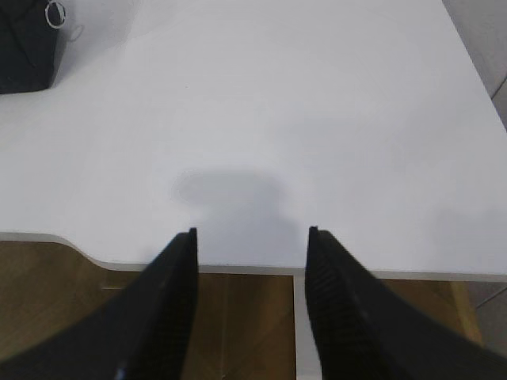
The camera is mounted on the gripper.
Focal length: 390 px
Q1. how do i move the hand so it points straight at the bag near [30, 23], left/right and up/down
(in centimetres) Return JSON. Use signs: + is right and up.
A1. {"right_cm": -22.4, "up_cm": 4.9}

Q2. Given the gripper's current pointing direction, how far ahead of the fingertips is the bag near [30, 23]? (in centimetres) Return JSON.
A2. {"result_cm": 34.5}

